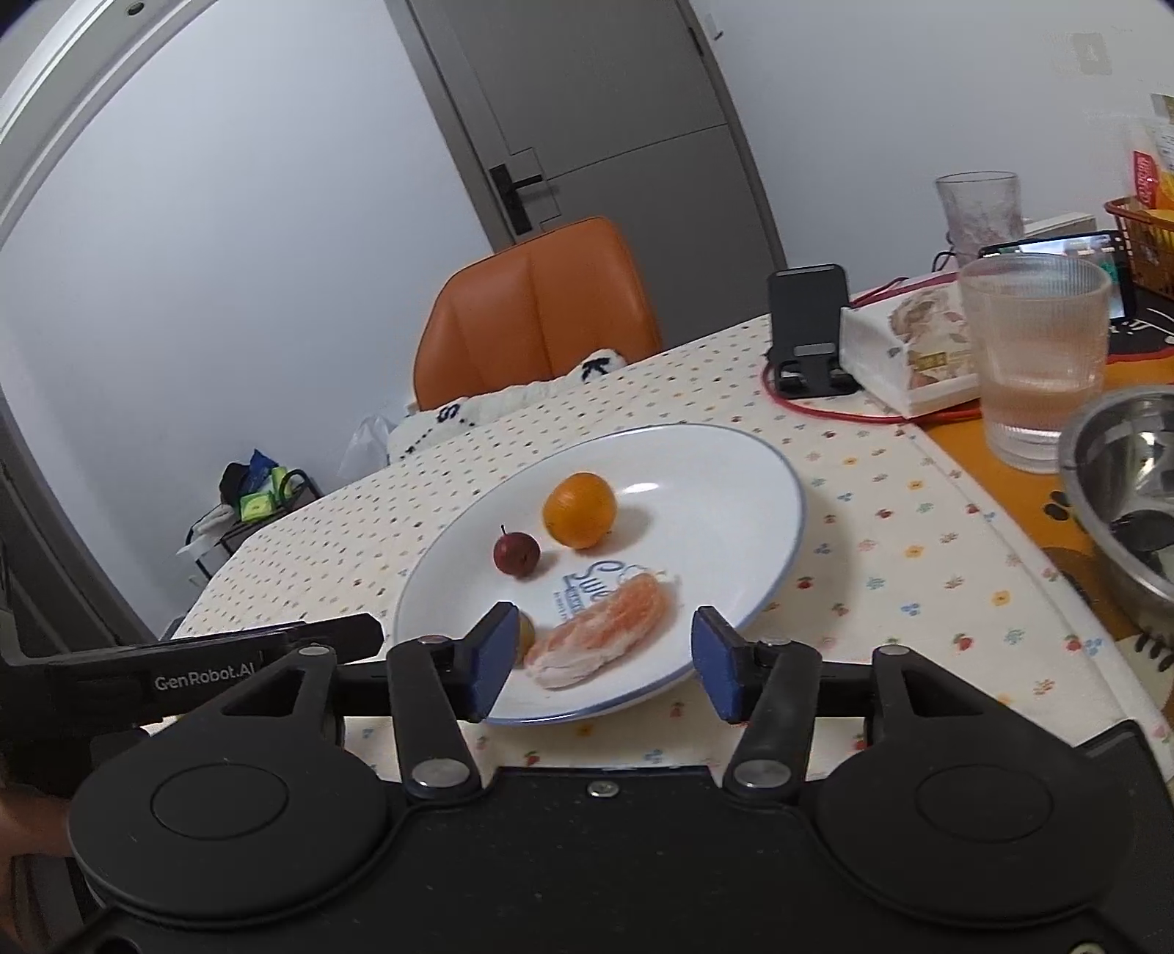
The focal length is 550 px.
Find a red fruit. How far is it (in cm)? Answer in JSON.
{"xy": [515, 551], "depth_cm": 29.5}
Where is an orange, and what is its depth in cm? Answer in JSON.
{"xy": [580, 508], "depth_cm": 28.6}
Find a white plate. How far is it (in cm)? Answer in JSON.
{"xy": [711, 505], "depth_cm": 28.5}
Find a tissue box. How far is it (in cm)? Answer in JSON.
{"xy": [907, 346], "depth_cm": 26.6}
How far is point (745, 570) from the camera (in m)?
0.23
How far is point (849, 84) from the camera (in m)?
0.81
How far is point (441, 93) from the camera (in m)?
1.33
